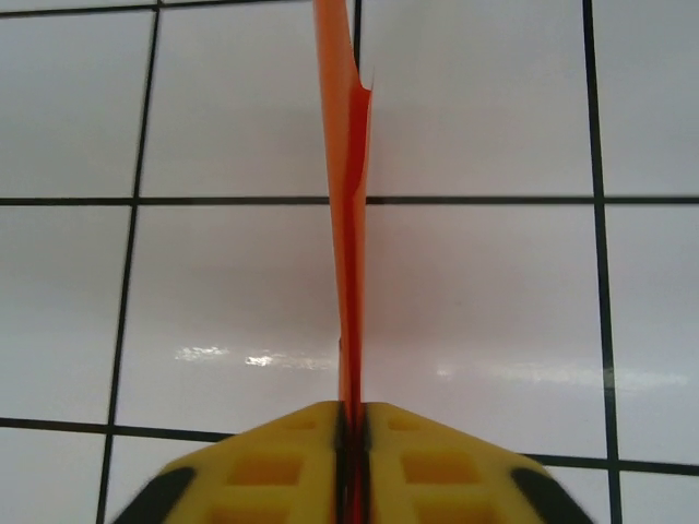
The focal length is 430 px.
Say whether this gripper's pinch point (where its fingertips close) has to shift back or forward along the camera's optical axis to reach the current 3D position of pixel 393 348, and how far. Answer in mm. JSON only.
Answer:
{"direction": "forward", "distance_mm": 78}

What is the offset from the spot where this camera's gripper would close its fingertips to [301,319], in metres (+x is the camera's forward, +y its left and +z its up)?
(0.085, 0.020, 0.012)

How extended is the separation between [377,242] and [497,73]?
9.0 cm

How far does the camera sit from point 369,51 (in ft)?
0.634

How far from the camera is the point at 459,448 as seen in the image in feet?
0.231

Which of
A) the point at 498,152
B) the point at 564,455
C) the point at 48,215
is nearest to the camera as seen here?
the point at 564,455

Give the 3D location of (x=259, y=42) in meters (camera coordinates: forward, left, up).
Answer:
(0.201, 0.041, 0.104)

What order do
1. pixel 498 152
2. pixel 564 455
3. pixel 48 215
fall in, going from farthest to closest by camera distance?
pixel 48 215
pixel 498 152
pixel 564 455

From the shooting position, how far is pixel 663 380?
15.8 cm

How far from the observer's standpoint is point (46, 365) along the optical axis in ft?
0.622

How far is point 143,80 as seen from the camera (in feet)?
0.675

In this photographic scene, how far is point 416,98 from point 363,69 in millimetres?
28

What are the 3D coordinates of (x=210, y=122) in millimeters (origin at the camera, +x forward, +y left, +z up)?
(198, 63, 65)

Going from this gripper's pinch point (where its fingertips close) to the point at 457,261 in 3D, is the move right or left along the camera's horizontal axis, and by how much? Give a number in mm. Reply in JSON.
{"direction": "right", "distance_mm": 43}

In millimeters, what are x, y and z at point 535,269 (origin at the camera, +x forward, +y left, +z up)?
(170, -74, -2)

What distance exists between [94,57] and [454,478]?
0.243 meters

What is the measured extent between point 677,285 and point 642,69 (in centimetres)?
9.0

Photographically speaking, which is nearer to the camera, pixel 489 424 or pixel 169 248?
pixel 489 424

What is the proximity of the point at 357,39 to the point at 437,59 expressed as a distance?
1.47 inches

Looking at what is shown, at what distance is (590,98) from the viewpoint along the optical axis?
0.583ft

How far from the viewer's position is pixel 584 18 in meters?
0.183

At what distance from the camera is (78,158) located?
20.4 centimetres

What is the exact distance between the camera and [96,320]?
19.0 cm

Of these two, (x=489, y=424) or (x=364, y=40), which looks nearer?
(x=489, y=424)

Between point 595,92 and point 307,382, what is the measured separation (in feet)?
0.554

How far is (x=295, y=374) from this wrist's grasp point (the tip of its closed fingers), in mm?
85

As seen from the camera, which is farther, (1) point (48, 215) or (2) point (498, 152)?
(1) point (48, 215)
